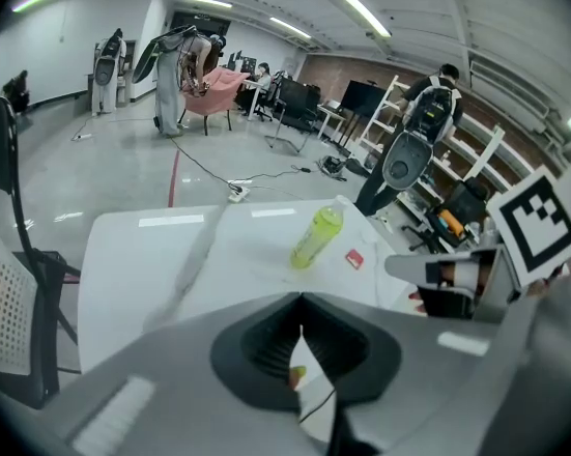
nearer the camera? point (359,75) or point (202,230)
point (202,230)
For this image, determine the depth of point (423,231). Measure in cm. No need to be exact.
188
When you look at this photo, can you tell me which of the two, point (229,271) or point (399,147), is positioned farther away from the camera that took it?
point (399,147)
